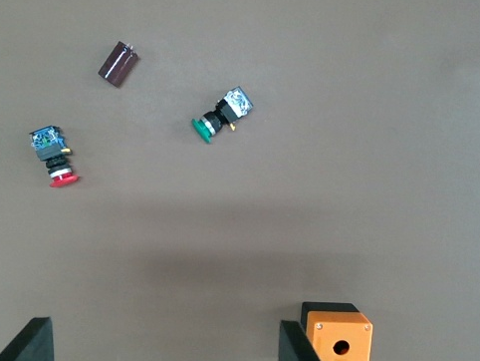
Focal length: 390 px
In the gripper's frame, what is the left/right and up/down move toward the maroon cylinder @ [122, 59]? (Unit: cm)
The gripper should go 7.8 centimetres to the left and 18.6 centimetres up.
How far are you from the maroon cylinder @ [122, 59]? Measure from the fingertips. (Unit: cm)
Distance is 41.0 centimetres.
